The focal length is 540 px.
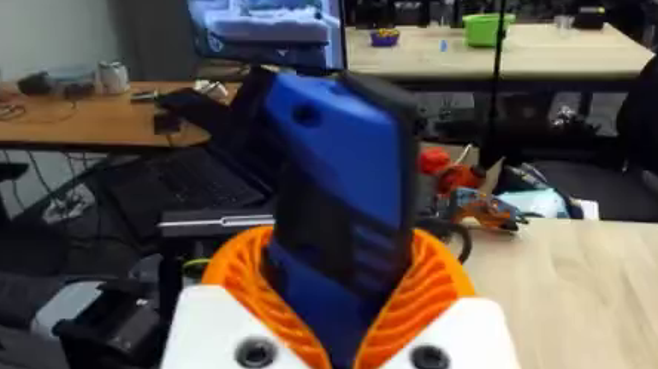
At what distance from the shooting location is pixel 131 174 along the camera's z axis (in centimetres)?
101.8

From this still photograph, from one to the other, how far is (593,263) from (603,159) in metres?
1.409

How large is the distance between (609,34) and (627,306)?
83.32 inches

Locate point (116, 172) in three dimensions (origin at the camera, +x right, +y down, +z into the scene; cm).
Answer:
(-40.2, -2.2, 102.5)

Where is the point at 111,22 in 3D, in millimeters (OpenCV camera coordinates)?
(-1133, -843, 2854)

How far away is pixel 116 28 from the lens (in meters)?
2.900

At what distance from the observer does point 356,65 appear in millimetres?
2093

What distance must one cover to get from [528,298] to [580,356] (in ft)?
0.347

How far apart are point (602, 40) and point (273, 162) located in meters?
1.936

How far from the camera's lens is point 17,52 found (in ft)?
7.361

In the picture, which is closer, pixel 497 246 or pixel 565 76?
pixel 497 246

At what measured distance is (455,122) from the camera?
2685 mm

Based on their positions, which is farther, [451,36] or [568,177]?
[451,36]

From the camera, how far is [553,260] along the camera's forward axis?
757 millimetres

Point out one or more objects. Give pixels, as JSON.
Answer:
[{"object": "blue screwdriver barrel", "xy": [335, 205]}]

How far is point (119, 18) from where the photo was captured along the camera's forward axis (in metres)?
2.911

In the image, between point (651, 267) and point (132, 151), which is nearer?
point (651, 267)

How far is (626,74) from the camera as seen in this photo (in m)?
1.930
